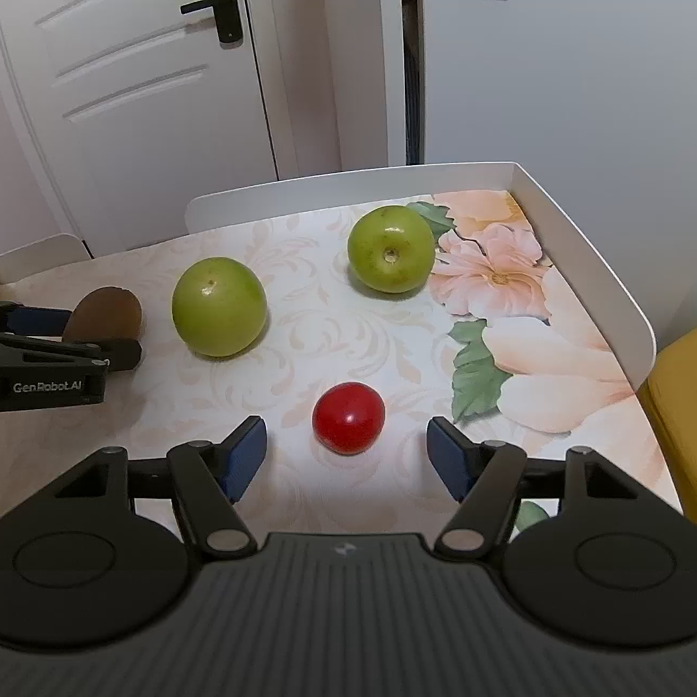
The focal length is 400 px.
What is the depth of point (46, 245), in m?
0.287
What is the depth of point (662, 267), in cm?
51.5
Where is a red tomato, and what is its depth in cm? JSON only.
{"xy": [348, 415], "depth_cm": 16.8}
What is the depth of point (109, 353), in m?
0.184
